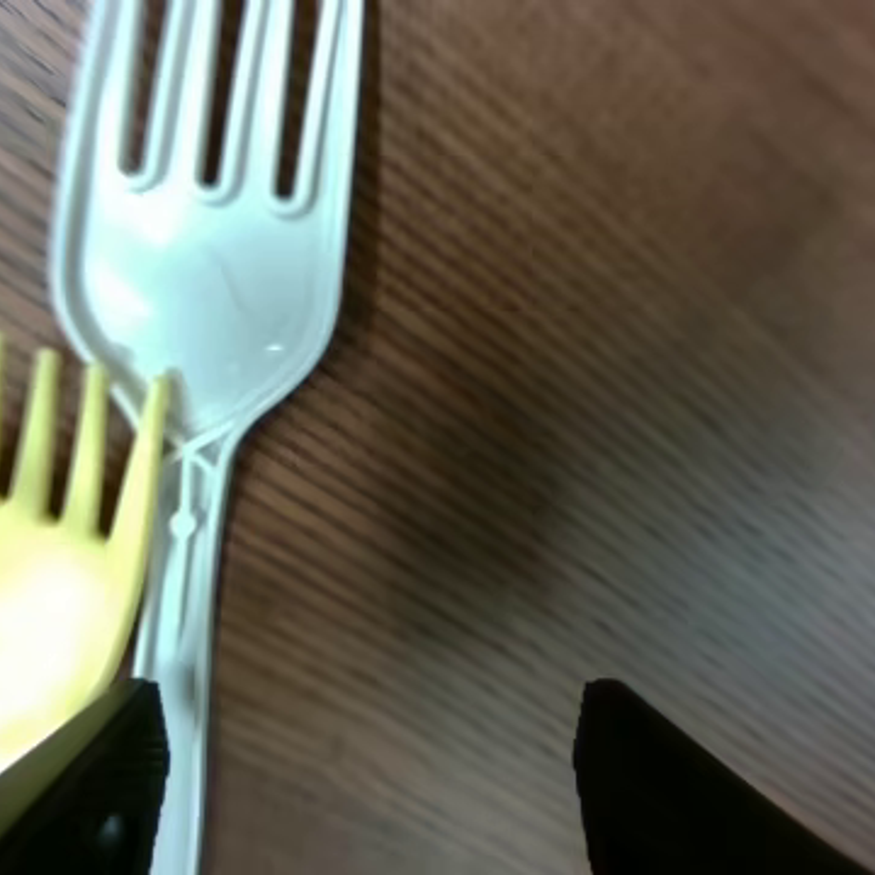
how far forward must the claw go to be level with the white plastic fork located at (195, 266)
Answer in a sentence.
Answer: For the fingertips to be even with the white plastic fork located at (195, 266), the arm must advance 1.5 centimeters.
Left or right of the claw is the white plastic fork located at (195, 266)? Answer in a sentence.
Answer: Relative to my fingers, the white plastic fork located at (195, 266) is on my left.
